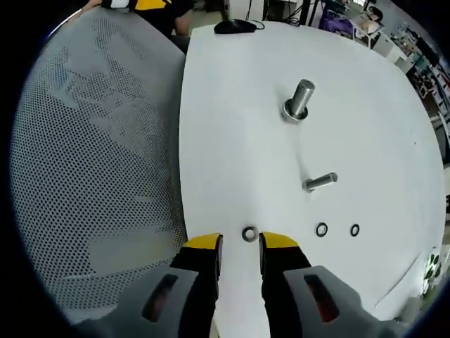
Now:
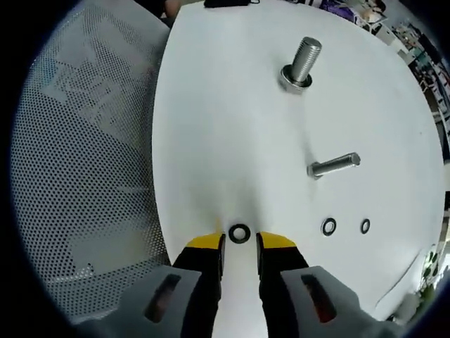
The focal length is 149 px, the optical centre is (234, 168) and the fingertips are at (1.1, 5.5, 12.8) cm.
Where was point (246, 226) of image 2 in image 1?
[254, 228]
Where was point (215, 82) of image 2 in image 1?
[227, 112]
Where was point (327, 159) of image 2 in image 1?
[317, 176]
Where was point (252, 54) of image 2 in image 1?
[258, 87]
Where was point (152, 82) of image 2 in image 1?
[172, 103]
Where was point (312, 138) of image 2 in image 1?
[306, 160]
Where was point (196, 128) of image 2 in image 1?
[211, 151]
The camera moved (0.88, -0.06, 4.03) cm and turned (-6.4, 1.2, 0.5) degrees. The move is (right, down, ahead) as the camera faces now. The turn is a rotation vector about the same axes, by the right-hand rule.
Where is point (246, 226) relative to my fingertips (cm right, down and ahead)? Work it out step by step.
Match in image 1: (254, 228)
Lens distortion: too large to triangulate
Depth: about 12.7 cm
Right of the camera: about 1.1 cm
Down from the camera: about 5.3 cm
From the fingertips = (right, down, depth) - fingertips = (1.1, 5.3, 12.7) - (1.1, 5.5, 12.8) = (0.0, -0.2, -0.1) cm
Between the fingers? yes
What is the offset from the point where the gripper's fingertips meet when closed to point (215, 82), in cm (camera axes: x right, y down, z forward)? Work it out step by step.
Match in image 1: (227, 112)
Lens distortion: too large to triangulate
Depth: about 15.0 cm
Right of the camera: about -2.2 cm
Down from the camera: about -9.9 cm
From the fingertips = (right, down, depth) - fingertips = (-2.2, -9.9, 15.0) - (1.1, 5.5, 12.8) = (-3.3, -15.4, 2.2) cm
Between the fingers? no
